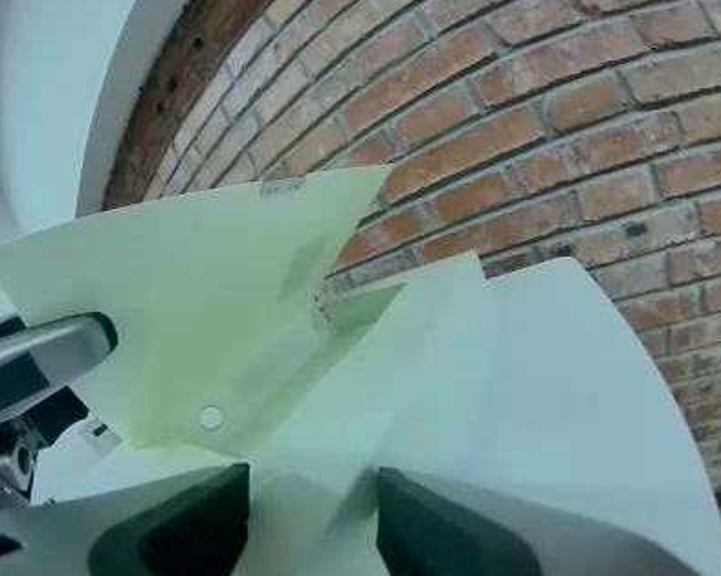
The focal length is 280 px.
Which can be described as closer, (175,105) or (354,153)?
(354,153)

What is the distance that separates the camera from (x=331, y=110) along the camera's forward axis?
410 mm

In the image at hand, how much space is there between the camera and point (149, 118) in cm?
54.8

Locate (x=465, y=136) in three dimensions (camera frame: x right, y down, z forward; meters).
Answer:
(0.143, -0.205, 0.359)

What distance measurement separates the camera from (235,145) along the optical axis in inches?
19.65

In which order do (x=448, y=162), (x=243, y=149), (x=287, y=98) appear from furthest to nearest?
(x=243, y=149), (x=287, y=98), (x=448, y=162)

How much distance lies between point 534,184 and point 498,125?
0.290ft

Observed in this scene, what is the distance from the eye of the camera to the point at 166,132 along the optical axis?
1.802 feet

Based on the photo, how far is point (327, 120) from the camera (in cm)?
41.8

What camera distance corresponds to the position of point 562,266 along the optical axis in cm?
28.0

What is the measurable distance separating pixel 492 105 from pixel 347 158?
0.724 feet

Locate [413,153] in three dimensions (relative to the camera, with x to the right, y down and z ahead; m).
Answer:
(0.079, -0.195, 0.394)

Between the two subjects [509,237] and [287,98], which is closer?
[509,237]

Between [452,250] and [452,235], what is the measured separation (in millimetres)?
22

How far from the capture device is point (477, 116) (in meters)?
0.341

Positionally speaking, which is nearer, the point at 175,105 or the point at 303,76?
the point at 303,76

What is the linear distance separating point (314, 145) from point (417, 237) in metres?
0.226

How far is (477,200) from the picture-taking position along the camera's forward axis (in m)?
0.386

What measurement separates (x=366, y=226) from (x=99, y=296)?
1.346ft

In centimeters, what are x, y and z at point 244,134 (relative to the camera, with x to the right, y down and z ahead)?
(-21.0, -30.2, 48.2)

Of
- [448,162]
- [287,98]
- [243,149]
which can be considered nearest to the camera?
[448,162]

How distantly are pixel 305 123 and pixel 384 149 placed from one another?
0.142 meters

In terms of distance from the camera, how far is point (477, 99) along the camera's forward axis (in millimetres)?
333
